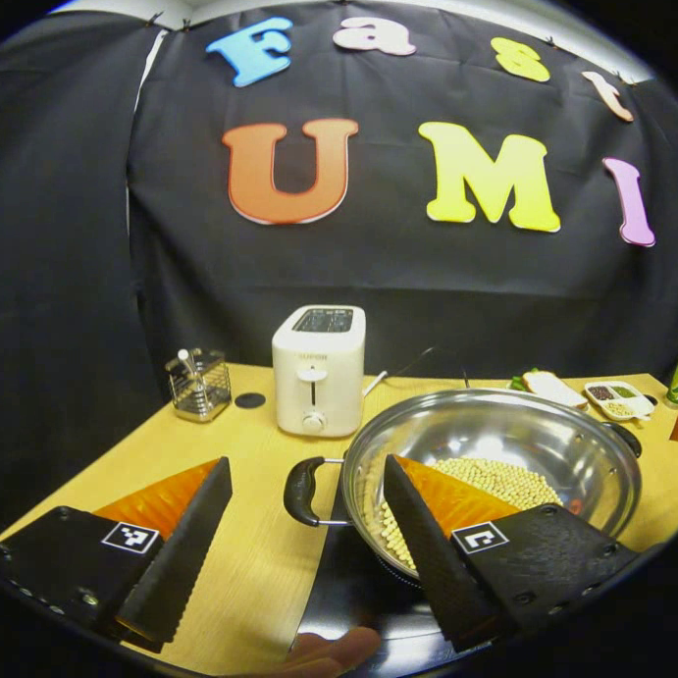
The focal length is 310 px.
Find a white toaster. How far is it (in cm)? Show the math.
Pixel: (320, 338)
Edges: (274, 370), (363, 370)
Apparent size = 363 - 274 = 89 px
True size ≈ 11.2 cm
Depth = focal length * true size / apparent size = 310 * 11.2 / 89 = 39.0 cm
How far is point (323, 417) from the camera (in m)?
0.392
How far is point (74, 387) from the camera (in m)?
0.526
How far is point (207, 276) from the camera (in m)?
0.665
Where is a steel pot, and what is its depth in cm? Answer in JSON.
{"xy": [495, 424], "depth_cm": 29.6}
